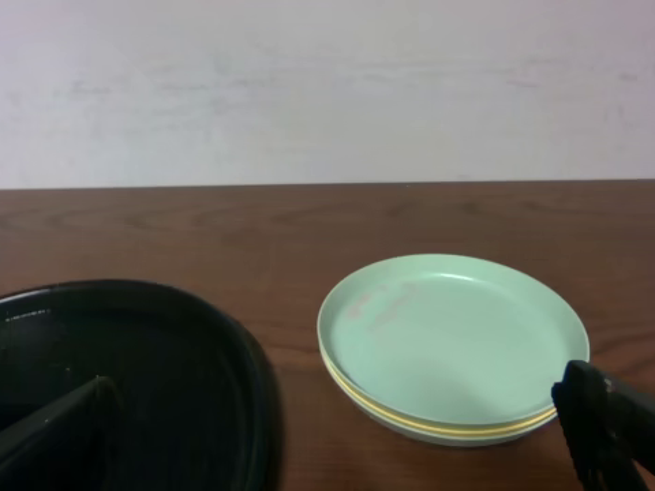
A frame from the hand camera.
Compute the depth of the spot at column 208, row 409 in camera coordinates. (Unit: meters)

0.296 meters

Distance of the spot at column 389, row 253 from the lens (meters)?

0.460 meters

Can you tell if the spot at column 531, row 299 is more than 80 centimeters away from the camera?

no

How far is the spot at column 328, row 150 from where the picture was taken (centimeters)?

60.2 centimeters

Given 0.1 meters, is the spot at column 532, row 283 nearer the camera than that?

no

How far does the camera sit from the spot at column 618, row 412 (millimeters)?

76 millimeters

